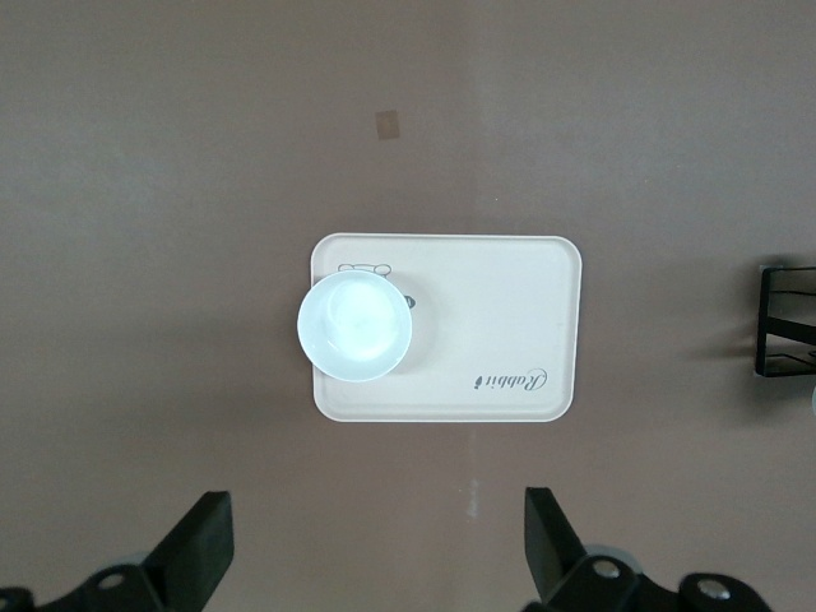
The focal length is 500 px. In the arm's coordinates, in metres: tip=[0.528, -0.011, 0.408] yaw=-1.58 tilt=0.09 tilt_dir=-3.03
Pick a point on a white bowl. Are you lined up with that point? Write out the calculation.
White bowl: pixel (355, 315)
Going straight down, the gripper lands at: (398, 307)
Error right in the picture ≈ -0.049 m
Error up in the picture ≈ -0.010 m
Picture right, in the arm's axes = (cos(yaw), sin(yaw)) = (cos(-1.58), sin(-1.58)) = (-0.009, -1.000)
Picture up, in the arm's axes = (-sin(yaw), cos(yaw)) = (1.000, -0.009)
Move = error right × picture right + error up × picture up = -0.049 × (-0.009, -1.000) + (-0.010) × (1.000, -0.009) = (-0.010, 0.049) m
Target = tip + move = (0.528, -0.011) + (-0.010, 0.049) = (0.518, 0.038) m
Distance to move = √((-0.010)² + 0.049²) = 0.050 m
Lined up (within 0.02 m)? 0.050 ≥ 0.02, so no
